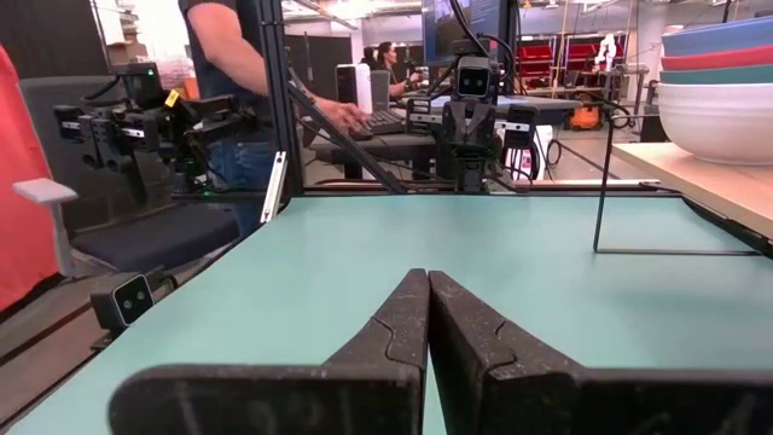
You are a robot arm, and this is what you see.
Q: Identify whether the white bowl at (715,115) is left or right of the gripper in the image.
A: Right
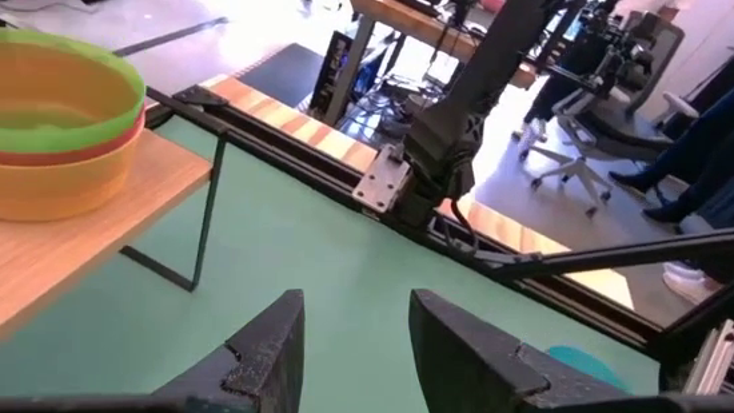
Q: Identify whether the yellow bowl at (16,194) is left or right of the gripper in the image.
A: Left
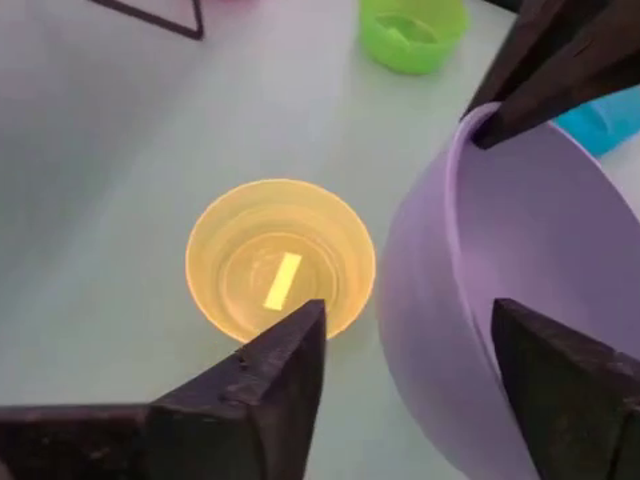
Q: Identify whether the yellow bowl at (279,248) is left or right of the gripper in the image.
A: Left
